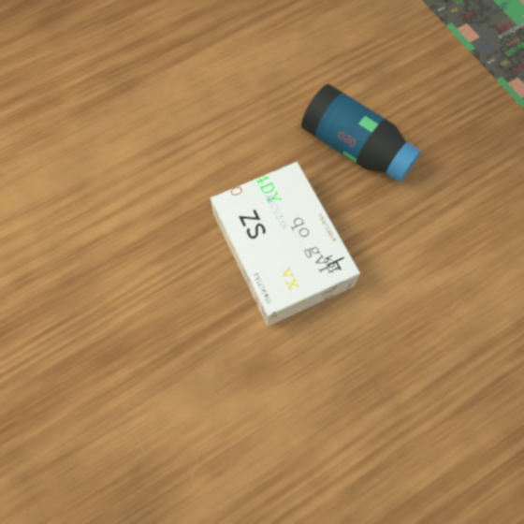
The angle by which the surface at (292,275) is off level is 0 degrees.
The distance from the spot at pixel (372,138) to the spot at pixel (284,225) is 4 inches.
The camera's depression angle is 70 degrees.
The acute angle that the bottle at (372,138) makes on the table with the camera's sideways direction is 38 degrees.
